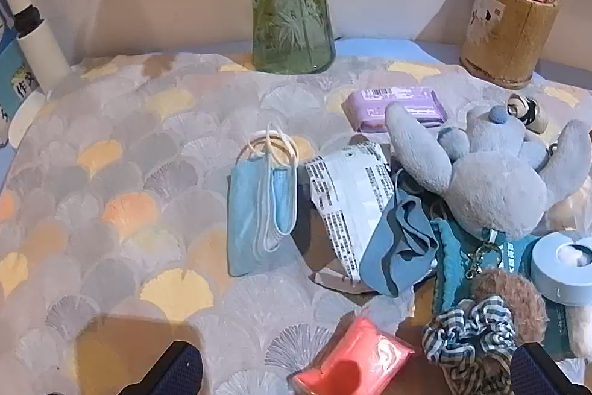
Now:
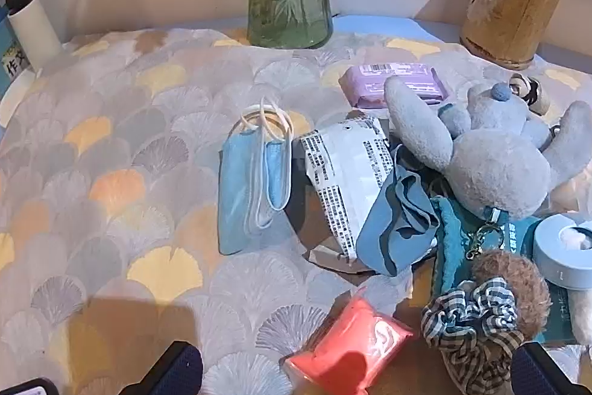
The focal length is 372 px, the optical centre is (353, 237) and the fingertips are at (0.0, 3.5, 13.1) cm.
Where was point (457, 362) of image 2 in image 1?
[457, 377]
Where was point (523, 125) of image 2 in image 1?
[520, 147]
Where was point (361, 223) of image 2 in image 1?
[364, 246]
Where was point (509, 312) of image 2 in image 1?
[507, 328]
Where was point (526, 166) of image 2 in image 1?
[522, 188]
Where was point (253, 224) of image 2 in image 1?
[261, 247]
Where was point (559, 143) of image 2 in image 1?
[555, 163]
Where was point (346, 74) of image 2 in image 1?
[349, 99]
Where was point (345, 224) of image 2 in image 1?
[349, 247]
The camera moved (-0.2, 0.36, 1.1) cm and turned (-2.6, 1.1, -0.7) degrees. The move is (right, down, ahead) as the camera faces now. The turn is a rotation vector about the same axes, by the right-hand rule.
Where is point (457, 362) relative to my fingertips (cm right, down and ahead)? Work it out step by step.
Match in image 1: (457, 377)
Lens distortion: too large to triangulate
Depth by eye ~ 19.4 cm
Right of the camera ~ 5.8 cm
Down from the camera ~ 7.0 cm
Offset = (right, down, depth) - fingertips = (5.8, 7.0, 19.4) - (0.0, 3.5, 13.1) = (5.8, 3.5, 6.3) cm
Between the fingers? no
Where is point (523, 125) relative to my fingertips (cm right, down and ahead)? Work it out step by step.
Match in image 1: (520, 147)
Lens distortion: too large to triangulate
Depth by eye ~ 24.3 cm
Right of the camera ~ 12.5 cm
Down from the camera ~ -8.2 cm
Offset = (right, down, depth) - fingertips = (12.5, -8.2, 24.3) - (0.0, 3.5, 13.1) = (12.5, -11.7, 11.2) cm
Between the fingers? no
